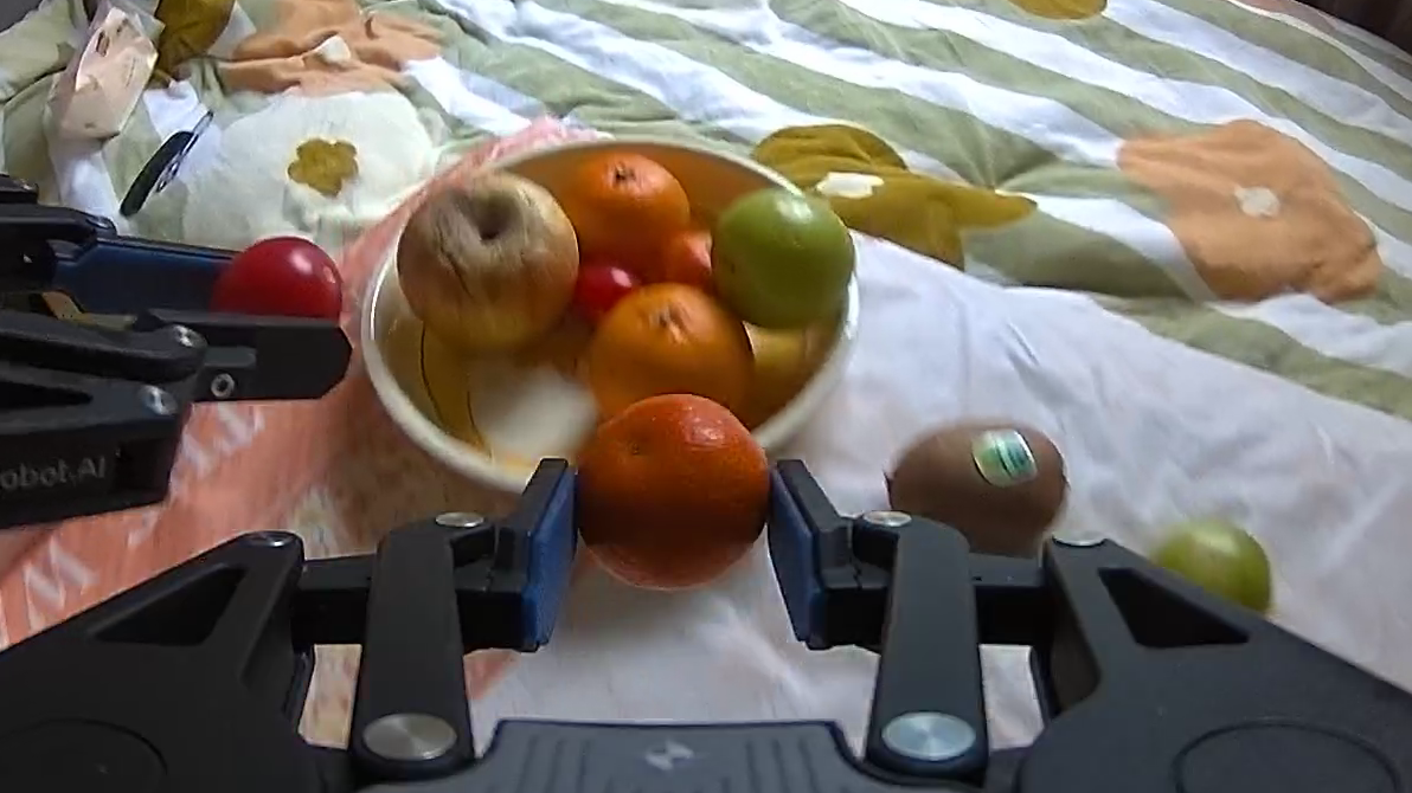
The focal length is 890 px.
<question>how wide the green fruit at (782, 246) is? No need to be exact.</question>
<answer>5 cm</answer>
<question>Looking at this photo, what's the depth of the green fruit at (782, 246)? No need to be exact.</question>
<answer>32 cm</answer>
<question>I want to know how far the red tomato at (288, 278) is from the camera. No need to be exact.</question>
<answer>19 cm</answer>
